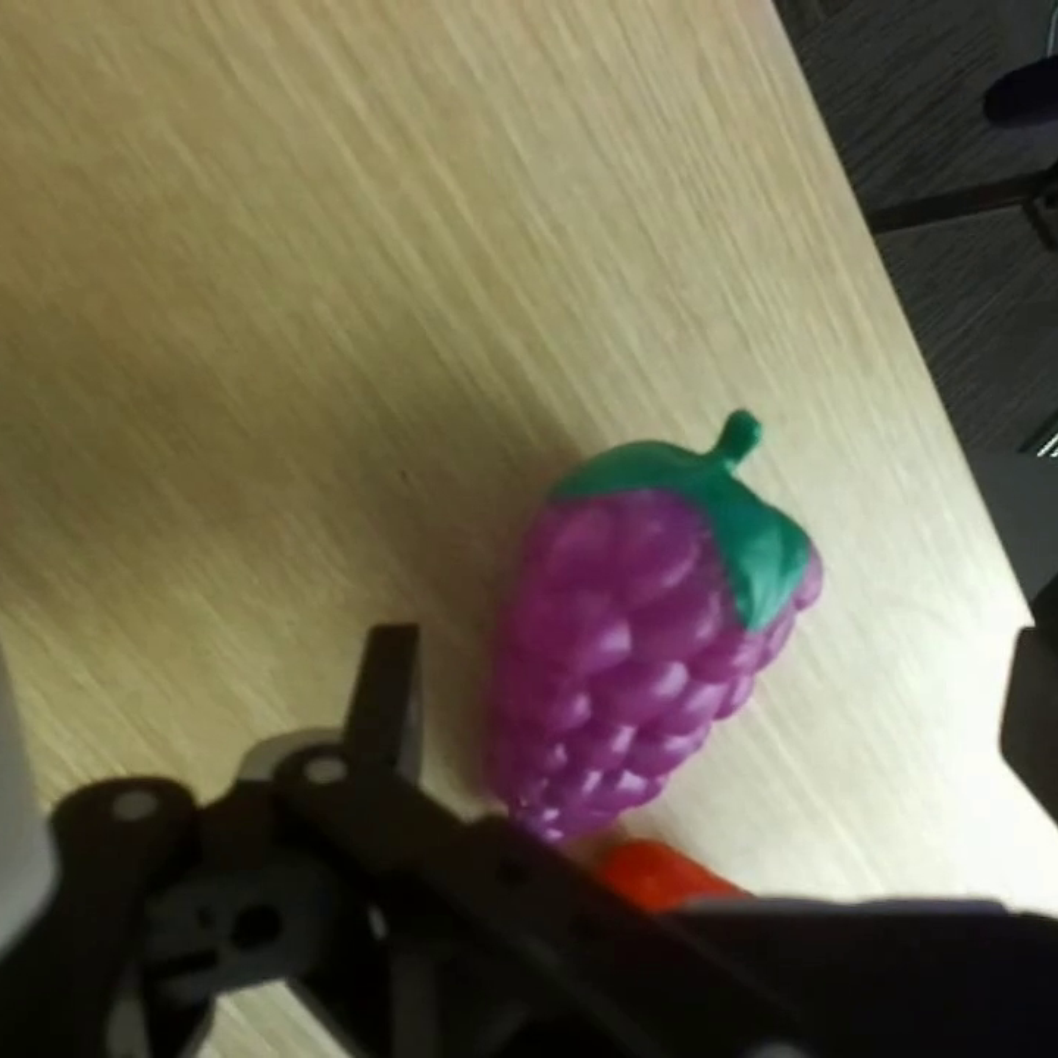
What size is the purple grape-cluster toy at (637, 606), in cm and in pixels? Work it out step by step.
Physical size ≈ 6.5 cm
Edge pixels: (488, 764), (749, 489)
Apparent size = √((749 − 488)² + (764 − 489)²) = 379 px
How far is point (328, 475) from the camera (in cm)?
18.0
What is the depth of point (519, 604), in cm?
17.9
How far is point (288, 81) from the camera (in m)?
0.167
